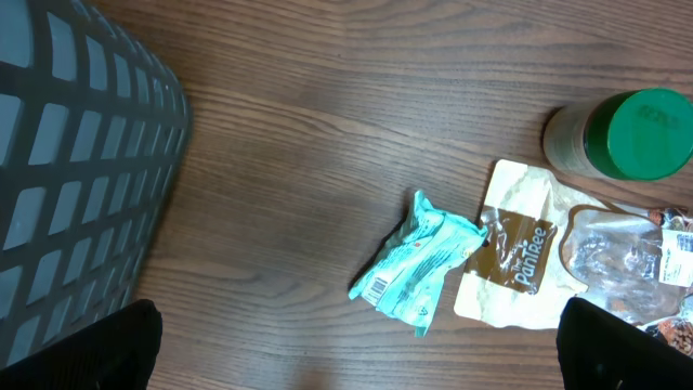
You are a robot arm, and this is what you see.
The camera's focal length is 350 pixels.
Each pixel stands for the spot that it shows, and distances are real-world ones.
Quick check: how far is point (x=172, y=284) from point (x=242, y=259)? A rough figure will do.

about 74 mm

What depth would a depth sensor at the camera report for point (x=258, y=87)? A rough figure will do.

about 321 mm

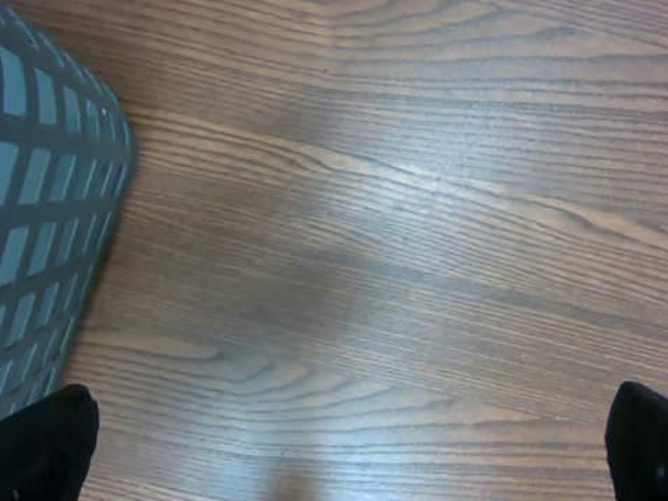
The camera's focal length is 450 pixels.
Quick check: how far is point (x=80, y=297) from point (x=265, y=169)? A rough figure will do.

about 148 mm

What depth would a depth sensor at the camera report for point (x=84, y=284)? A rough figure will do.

about 286 mm

